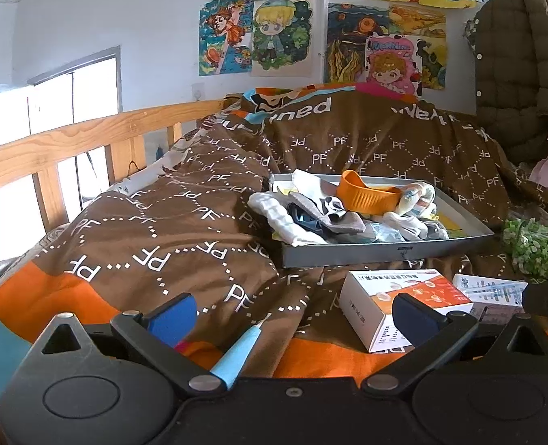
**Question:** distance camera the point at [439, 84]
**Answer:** About 41.4 inches.

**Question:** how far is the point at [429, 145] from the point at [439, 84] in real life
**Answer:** About 24.0 inches.

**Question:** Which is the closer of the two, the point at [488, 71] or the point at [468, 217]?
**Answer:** The point at [468, 217].

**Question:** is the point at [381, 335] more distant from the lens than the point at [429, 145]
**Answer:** No.

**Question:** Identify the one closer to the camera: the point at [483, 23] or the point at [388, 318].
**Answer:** The point at [388, 318].

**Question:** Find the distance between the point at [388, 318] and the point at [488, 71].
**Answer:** About 39.0 inches.

